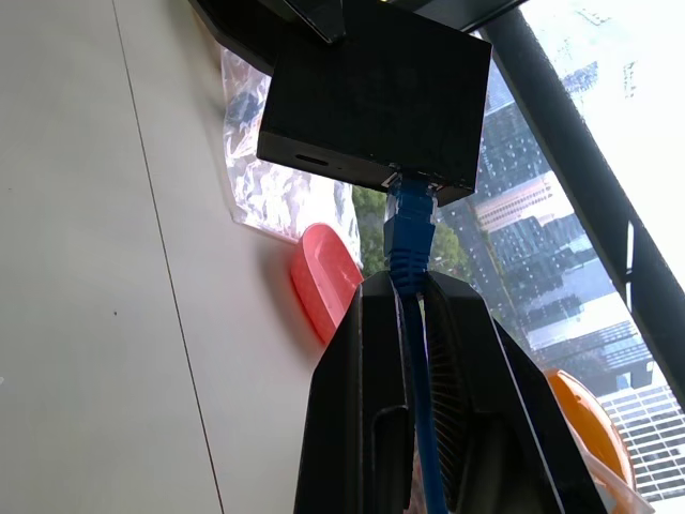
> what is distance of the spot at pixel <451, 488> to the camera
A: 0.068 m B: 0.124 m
A
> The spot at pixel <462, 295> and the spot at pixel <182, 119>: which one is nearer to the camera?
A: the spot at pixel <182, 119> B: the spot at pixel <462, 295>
B
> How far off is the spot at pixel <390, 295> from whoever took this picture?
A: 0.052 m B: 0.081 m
B
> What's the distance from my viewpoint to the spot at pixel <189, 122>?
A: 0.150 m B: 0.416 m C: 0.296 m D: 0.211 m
B
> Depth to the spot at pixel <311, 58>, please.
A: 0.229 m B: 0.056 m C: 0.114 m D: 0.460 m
C
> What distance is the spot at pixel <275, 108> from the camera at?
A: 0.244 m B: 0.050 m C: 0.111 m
C
